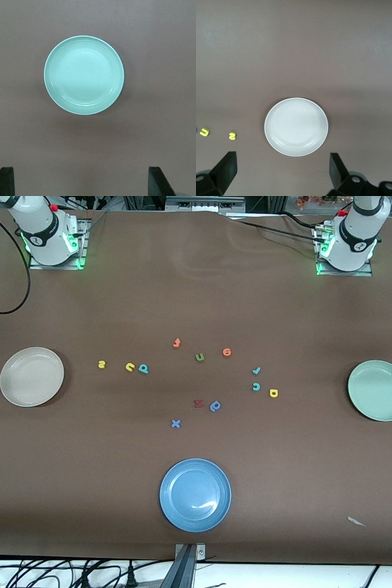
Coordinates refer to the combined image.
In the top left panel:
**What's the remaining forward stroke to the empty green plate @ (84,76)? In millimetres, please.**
424

